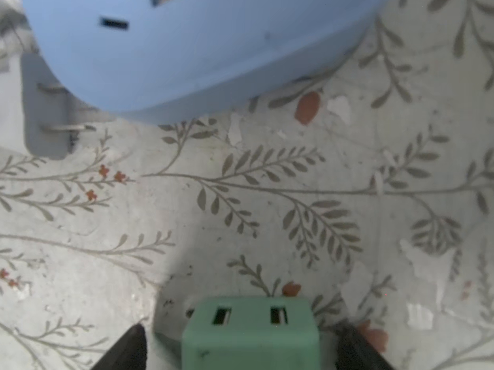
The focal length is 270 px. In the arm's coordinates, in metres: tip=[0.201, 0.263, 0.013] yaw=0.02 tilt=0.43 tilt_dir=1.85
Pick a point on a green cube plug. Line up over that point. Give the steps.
Green cube plug: at (251, 367)
Spot straight below the gripper: (240, 339)
Error right in the picture: about 0.005 m
Error up in the picture: about 0.005 m, ignoring height (the point only appears below the landing spot because of the viewpoint)
Picture right, in the arm's axes = (cos(yaw), sin(yaw)) = (cos(0.02), sin(0.02)) = (1.000, 0.020)
Picture up, in the arm's axes = (-sin(yaw), cos(yaw)) = (-0.020, 1.000)
Move = error right * picture right + error up * picture up = 0.005 * (1.000, 0.020) + 0.005 * (-0.020, 1.000) = (0.005, 0.005) m
New position = tip + move = (0.201, 0.263) + (0.005, 0.005) = (0.206, 0.268) m
Length of the move = sqrt(0.005^2 + 0.005^2) = 0.007 m
Lined up to begin with (within 0.02 m)? 0.007 < 0.02, so yes
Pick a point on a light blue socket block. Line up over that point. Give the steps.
Light blue socket block: at (198, 31)
Spot straight below the gripper: (240, 339)
Error right in the picture: about -0.006 m
Error up in the picture: about 0.087 m
Picture right, in the arm's axes = (cos(yaw), sin(yaw)) = (cos(0.02), sin(0.02)) = (1.000, 0.020)
Picture up, in the arm's axes = (-sin(yaw), cos(yaw)) = (-0.020, 1.000)
Move = error right * picture right + error up * picture up = -0.006 * (1.000, 0.020) + 0.087 * (-0.020, 1.000) = (-0.008, 0.087) m
New position = tip + move = (0.201, 0.263) + (-0.008, 0.087) = (0.193, 0.350) m
Length of the move = sqrt((-0.008)^2 + 0.087^2) = 0.087 m
Lined up to begin with (within 0.02 m)? 0.087 >= 0.02, so no
